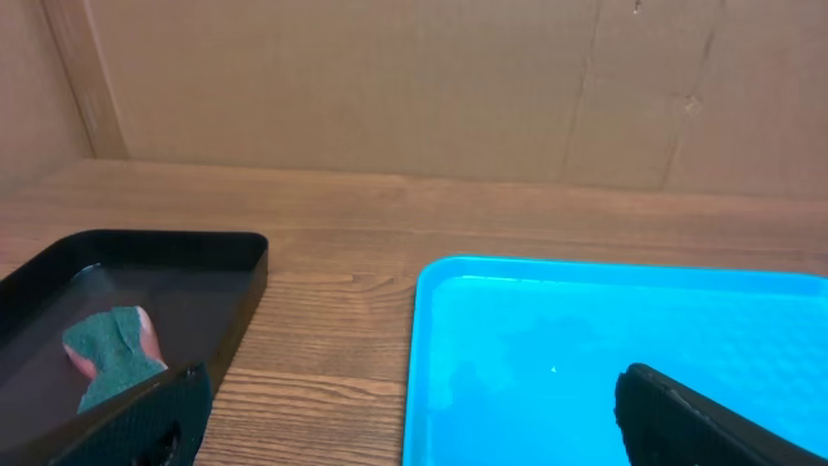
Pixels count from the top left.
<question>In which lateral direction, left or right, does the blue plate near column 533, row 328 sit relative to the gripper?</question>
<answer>right</answer>
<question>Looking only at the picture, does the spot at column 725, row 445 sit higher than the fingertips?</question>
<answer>no</answer>
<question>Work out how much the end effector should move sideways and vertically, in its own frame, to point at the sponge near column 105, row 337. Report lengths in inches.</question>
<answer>8.3in to the left; 4.5in down</answer>
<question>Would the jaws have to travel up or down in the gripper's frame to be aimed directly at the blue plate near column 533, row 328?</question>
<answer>down</answer>
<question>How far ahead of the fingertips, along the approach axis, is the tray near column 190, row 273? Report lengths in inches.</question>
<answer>around 10.3in</answer>
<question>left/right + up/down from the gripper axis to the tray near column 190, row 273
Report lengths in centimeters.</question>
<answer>20.9cm to the left; 13.1cm down</answer>
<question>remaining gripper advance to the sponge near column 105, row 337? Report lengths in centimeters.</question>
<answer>around 15.1cm</answer>
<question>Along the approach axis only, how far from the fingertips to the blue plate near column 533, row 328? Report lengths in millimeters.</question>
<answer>around 206mm</answer>
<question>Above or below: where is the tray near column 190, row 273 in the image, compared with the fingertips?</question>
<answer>above</answer>
